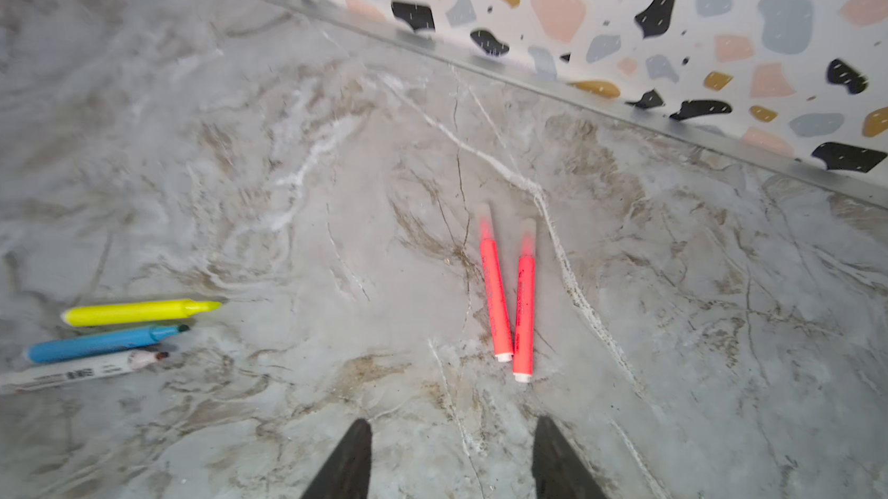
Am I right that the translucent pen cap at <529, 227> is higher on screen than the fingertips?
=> Yes
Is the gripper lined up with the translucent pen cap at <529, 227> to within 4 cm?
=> No
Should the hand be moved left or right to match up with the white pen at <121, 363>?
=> Left
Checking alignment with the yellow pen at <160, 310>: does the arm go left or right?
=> Left
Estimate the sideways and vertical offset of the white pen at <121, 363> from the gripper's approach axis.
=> Left by 26.4 cm, down by 12.2 cm
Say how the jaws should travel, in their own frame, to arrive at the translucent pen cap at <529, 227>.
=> Right by 6.9 cm, down by 5.5 cm, forward by 24.0 cm
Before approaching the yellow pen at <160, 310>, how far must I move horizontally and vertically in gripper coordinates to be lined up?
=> Left by 24.7 cm, down by 9.7 cm
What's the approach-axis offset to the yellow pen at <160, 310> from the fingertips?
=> 17.4 cm
